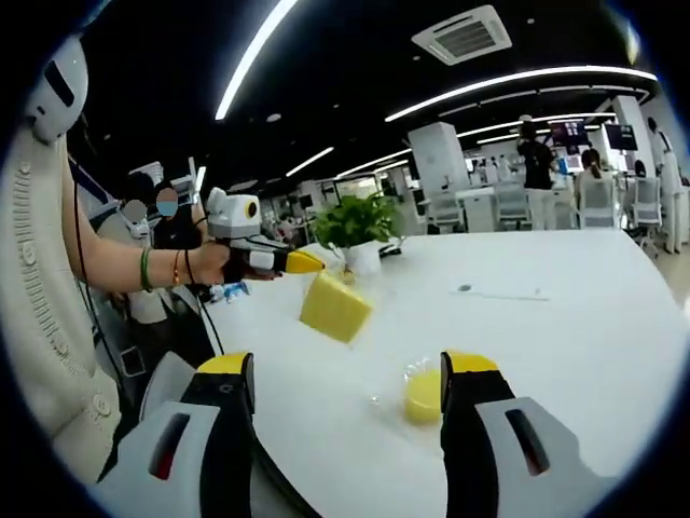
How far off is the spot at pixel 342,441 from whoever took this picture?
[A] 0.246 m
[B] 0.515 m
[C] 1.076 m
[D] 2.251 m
[A]
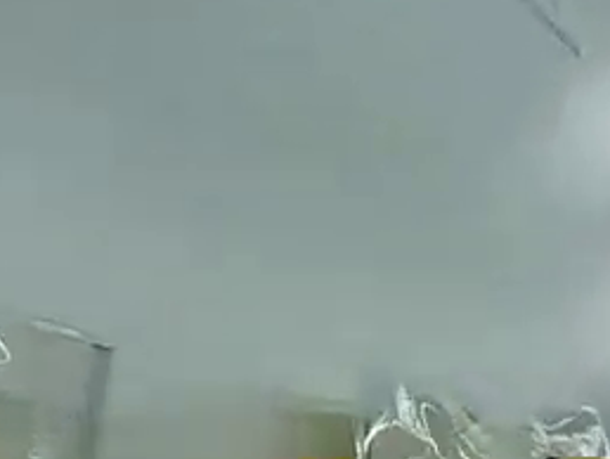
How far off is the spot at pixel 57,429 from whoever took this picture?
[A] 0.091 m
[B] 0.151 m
[A]
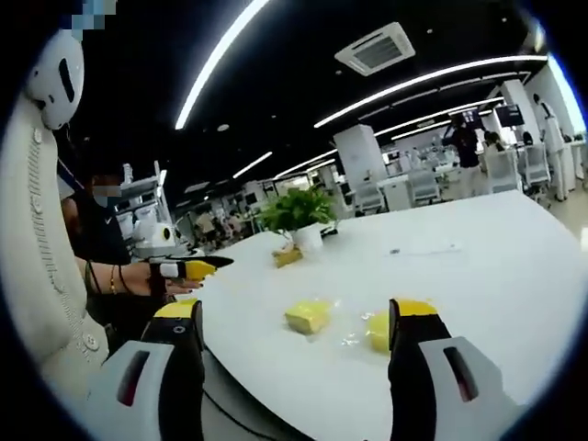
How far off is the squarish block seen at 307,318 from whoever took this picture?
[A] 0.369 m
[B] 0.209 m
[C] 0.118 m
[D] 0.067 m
[A]
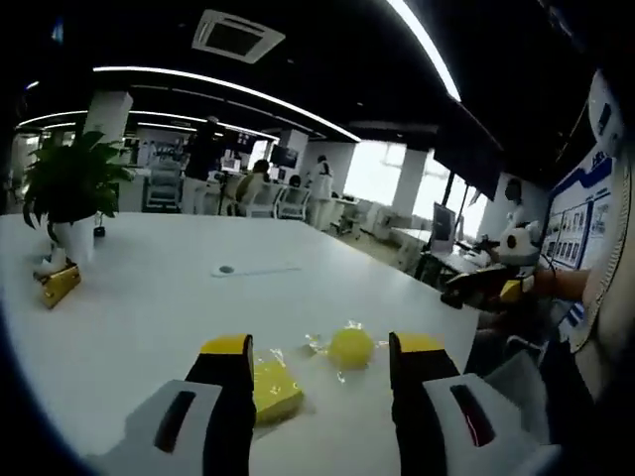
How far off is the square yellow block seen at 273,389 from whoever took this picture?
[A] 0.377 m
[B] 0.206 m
[B]
